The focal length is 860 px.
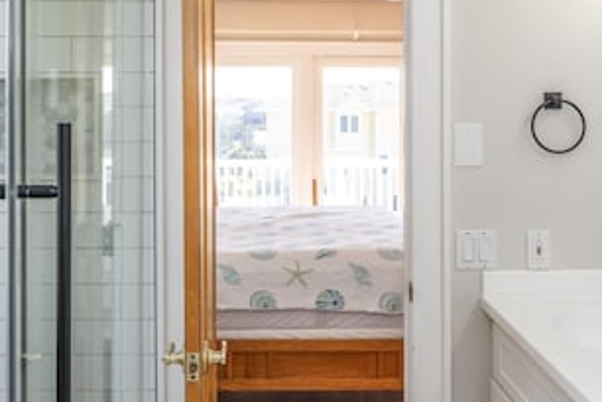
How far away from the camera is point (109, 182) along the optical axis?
204 centimetres

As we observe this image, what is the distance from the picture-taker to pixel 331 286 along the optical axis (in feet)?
12.8

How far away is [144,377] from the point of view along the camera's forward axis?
243 centimetres

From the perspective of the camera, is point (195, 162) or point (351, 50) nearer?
point (195, 162)

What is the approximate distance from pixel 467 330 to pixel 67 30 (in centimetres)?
148

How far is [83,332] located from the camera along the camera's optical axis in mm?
1783

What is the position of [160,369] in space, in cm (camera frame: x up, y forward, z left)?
(-50, 255, 42)

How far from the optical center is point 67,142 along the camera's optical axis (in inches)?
64.8

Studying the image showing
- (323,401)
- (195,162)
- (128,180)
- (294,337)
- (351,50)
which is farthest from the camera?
(351,50)

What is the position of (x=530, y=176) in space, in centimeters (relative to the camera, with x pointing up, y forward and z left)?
(7, 257, -68)

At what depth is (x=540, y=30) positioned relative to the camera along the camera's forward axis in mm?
2566

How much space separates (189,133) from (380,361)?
2.36 metres

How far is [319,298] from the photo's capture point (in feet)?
12.7

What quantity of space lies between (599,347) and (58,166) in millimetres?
1530

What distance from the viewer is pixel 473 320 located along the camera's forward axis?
8.47 ft

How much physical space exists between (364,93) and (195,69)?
6015mm

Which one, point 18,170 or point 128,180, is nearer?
point 18,170

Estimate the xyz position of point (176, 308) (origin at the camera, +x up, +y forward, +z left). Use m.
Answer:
(-0.32, 2.55, 0.37)

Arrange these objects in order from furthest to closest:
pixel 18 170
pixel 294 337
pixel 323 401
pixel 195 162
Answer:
pixel 323 401 → pixel 294 337 → pixel 195 162 → pixel 18 170

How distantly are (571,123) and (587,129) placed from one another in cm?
5

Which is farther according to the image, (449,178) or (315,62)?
(315,62)

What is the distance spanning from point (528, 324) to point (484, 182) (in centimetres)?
51

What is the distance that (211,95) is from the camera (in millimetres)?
2286
